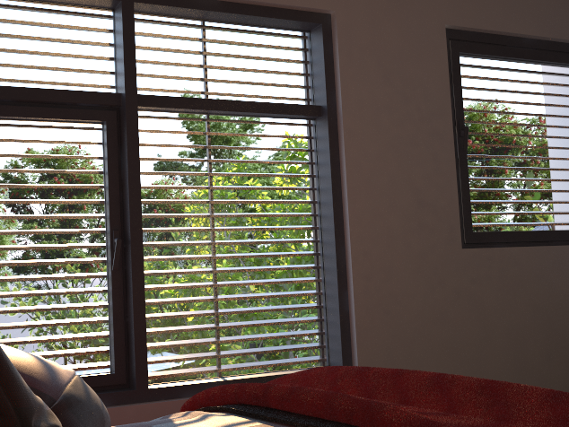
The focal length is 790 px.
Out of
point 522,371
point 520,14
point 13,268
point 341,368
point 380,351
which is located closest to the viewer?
point 341,368

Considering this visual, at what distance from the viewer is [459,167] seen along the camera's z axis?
460cm

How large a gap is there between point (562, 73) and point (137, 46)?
2.76 metres

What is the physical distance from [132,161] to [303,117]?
1.03 m

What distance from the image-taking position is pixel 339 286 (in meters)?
4.14

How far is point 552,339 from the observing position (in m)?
4.72

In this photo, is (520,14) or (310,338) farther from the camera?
(520,14)

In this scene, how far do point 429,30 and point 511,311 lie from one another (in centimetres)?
167

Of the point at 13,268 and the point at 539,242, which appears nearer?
the point at 13,268

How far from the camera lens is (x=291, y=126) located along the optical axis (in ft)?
13.9

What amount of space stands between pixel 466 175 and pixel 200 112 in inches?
63.7

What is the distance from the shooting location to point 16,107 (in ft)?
11.6

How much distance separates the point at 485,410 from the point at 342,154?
2.45 metres

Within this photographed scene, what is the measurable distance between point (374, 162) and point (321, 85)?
50 cm

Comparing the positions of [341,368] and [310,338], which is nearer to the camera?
[341,368]

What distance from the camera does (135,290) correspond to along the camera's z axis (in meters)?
3.63

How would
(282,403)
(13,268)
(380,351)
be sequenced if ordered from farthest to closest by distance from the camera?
(380,351)
(13,268)
(282,403)

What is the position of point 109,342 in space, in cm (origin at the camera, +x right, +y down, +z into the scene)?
(-81, 60, 367)

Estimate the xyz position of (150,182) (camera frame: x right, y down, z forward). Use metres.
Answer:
(-0.65, -0.15, 3.85)

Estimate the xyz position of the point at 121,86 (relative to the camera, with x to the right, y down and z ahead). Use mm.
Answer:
(-775, -604, 3755)

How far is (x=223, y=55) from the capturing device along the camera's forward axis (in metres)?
4.11

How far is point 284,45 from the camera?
14.1ft

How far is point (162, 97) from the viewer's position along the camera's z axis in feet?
12.6
